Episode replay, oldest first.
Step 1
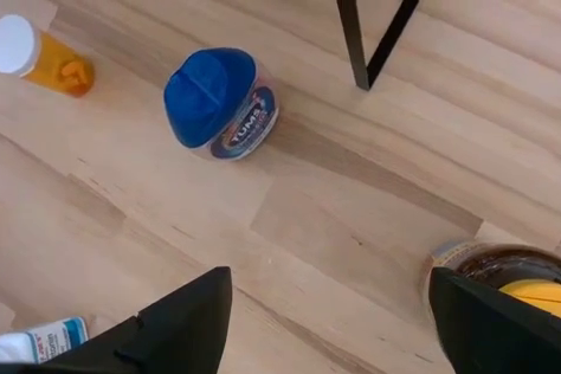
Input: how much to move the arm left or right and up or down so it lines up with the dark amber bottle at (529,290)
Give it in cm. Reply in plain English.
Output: Translate 7.9 centimeters to the right and 2.4 centimeters down.
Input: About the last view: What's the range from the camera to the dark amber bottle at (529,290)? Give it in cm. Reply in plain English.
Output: About 14.8 centimeters from the camera.
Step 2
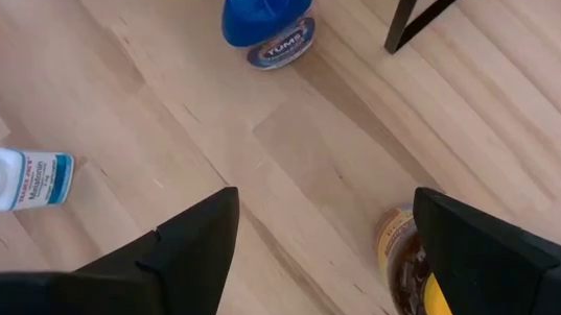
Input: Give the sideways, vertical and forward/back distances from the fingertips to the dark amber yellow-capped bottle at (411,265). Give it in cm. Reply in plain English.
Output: 5.1 centimeters to the right, 7.3 centimeters down and 5.3 centimeters forward from the fingertips.
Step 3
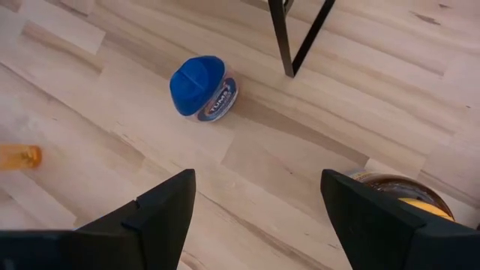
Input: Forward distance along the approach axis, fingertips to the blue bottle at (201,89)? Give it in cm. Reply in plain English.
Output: 14.5 centimeters in the pointing direction.
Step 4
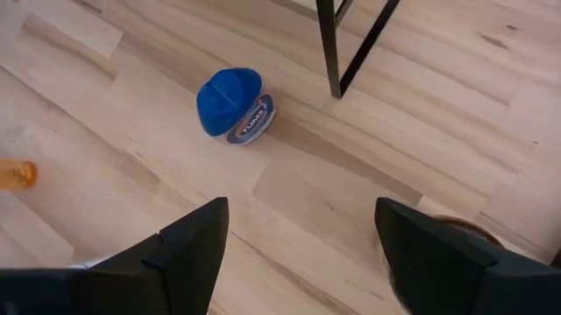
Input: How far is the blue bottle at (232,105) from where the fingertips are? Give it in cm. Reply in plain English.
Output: 15.4 centimeters.
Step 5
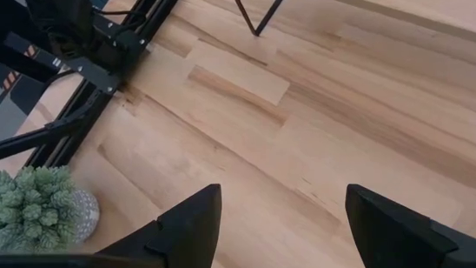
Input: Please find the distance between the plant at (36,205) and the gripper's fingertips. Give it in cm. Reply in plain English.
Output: I'd put it at 41.5 centimeters.
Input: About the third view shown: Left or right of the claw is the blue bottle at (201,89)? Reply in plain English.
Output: Left, I think.
